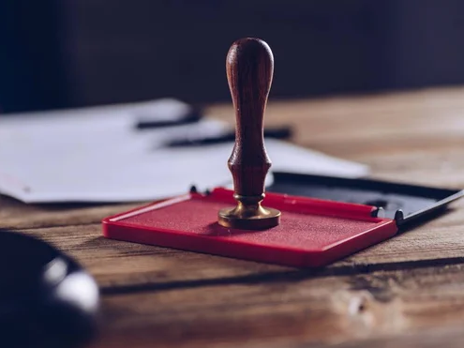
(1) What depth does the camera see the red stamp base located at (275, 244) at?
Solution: about 46.5 centimetres
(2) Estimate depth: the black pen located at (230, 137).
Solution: about 79.3 centimetres
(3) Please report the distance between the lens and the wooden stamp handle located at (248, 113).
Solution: about 48.8 centimetres
